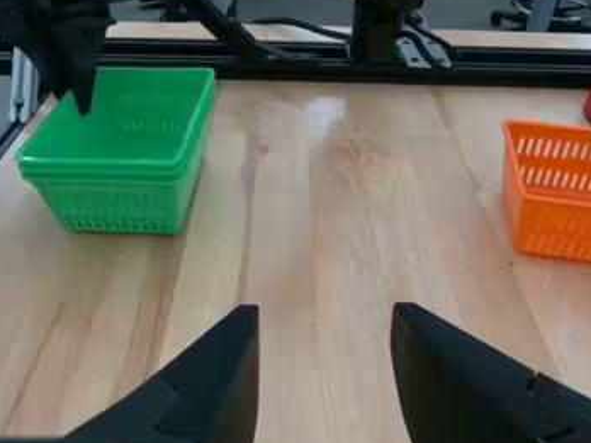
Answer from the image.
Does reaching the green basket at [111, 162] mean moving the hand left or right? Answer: left
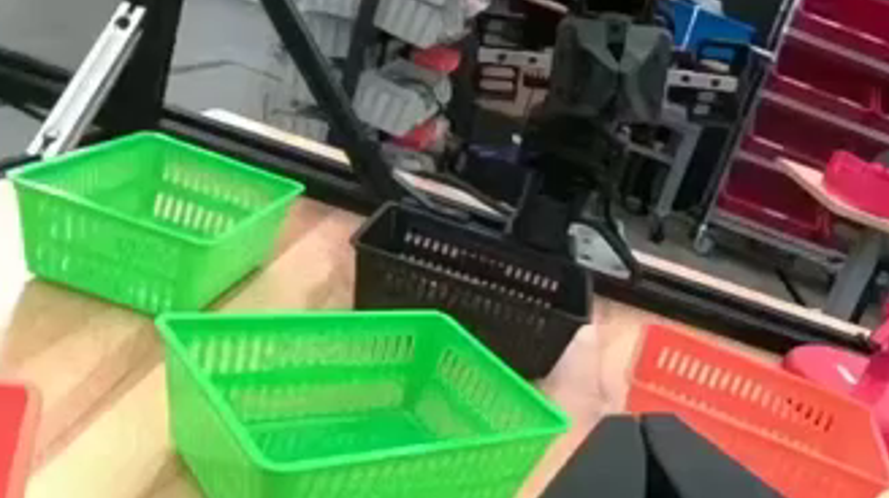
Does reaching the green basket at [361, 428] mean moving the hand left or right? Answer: left
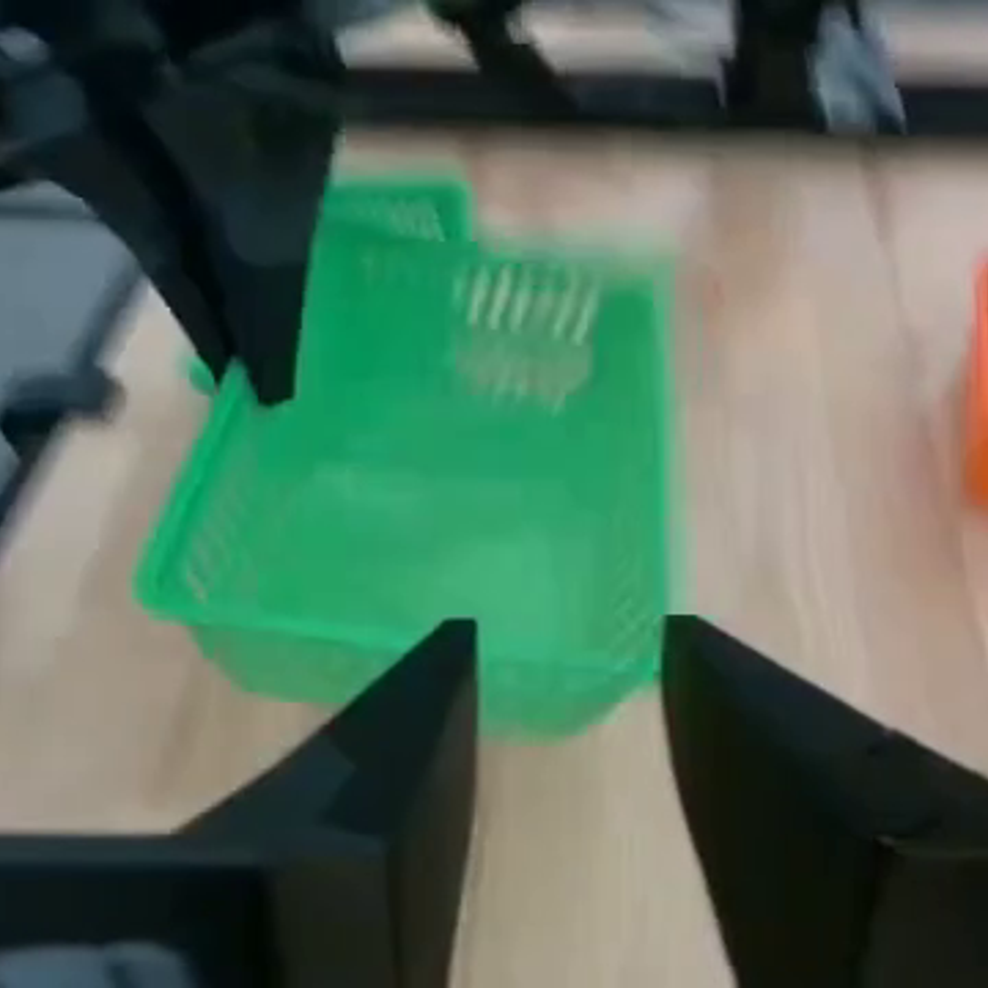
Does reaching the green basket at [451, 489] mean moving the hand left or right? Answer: left
